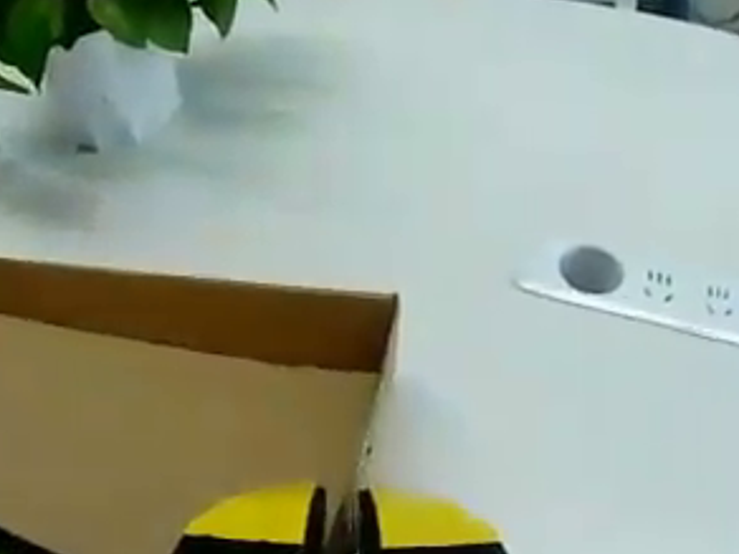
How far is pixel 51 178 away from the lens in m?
0.464

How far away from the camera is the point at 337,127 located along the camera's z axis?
46.6 centimetres

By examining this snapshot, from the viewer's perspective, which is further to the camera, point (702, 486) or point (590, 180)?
point (590, 180)

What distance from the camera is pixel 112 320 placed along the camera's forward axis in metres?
0.283

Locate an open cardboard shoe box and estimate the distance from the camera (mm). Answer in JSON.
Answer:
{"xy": [94, 411], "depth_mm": 216}

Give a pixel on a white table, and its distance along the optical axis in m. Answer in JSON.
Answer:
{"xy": [717, 449], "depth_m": 0.219}

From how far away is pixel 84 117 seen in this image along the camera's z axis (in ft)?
1.510

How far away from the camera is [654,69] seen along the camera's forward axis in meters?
0.518

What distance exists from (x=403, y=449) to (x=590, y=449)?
9.1cm

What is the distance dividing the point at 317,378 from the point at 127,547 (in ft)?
0.444

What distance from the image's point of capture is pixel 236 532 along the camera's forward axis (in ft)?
0.285

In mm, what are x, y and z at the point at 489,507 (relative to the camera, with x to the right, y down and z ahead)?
(54, 103, 220)

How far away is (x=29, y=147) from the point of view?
52.5 centimetres

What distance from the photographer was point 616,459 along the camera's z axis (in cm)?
22.8

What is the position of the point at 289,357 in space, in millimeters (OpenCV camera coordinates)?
(-40, 42, 269)

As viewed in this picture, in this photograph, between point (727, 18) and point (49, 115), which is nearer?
point (49, 115)

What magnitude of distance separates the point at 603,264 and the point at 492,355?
10.3cm

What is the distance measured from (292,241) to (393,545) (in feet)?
0.946
